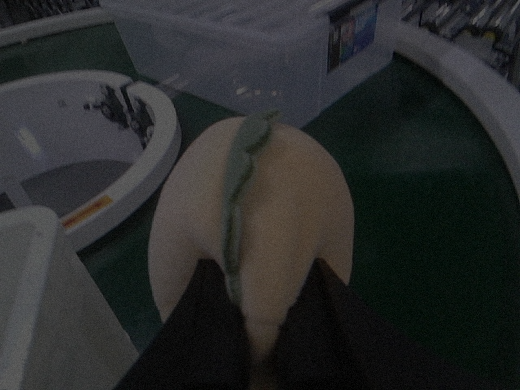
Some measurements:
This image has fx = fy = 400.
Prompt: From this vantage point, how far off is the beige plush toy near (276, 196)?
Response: 4.2 in.

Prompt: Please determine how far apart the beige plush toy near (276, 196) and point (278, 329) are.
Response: 1.3 in.

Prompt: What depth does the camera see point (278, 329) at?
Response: 3.7 in.

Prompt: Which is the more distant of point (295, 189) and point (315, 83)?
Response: Point (315, 83).

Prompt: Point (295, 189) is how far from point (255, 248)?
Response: 0.8 in.

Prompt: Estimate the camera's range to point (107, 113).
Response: 35.6 in.

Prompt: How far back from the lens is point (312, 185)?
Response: 4.5 in.

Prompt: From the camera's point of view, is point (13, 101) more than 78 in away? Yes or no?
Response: No.

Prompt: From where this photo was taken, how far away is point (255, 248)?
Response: 3.9 in.

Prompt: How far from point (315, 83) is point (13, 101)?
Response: 27.2 in.

